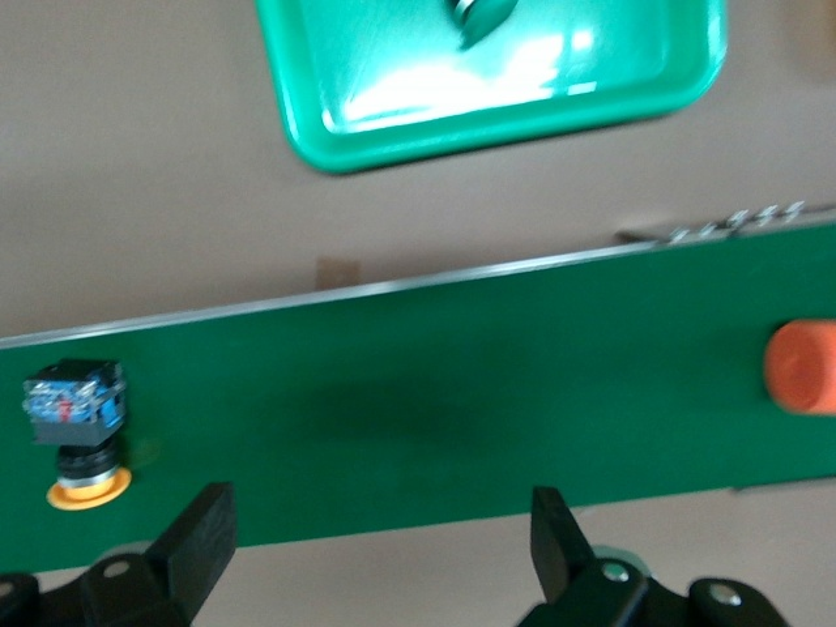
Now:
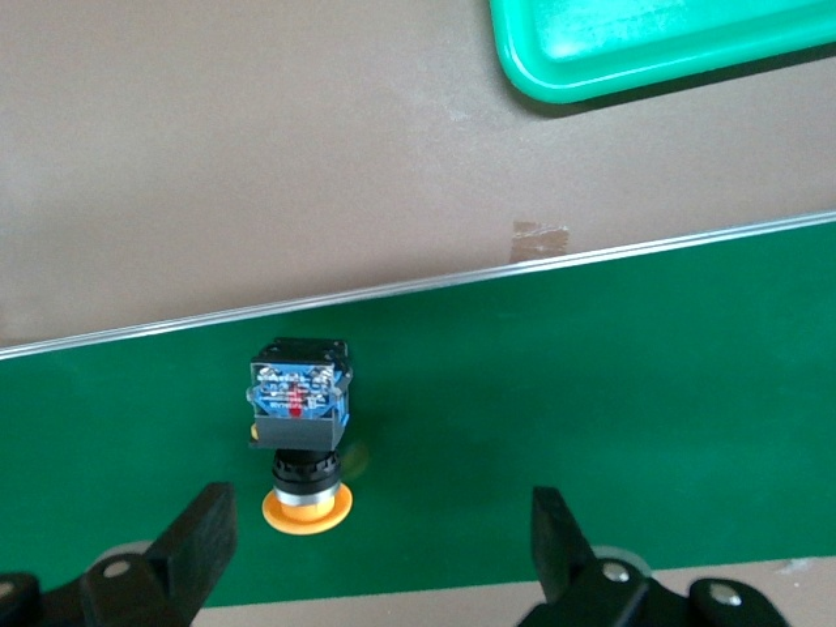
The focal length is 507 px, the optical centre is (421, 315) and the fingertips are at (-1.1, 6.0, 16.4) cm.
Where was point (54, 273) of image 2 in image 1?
out of view
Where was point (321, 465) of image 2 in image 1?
[94, 456]
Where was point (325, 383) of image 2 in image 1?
[87, 395]
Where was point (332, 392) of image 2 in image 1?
[93, 402]
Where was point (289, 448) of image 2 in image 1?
[65, 445]
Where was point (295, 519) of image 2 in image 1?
[74, 498]
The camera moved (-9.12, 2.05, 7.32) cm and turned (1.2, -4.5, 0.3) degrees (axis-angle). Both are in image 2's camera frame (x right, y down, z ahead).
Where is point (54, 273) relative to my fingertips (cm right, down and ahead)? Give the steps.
Match in image 1: out of view, so can't triangulate
Depth ≈ 30.5 cm
Right of the camera ≈ -22.4 cm
Down from the camera ≈ -2.6 cm
From the fingertips = (right, down, depth) - fingertips = (-22.4, -2.6, 30.5) - (-1.1, 6.0, 16.4) = (-21.3, -8.6, 14.1) cm
If I closed now, would that point be between the fingertips? no
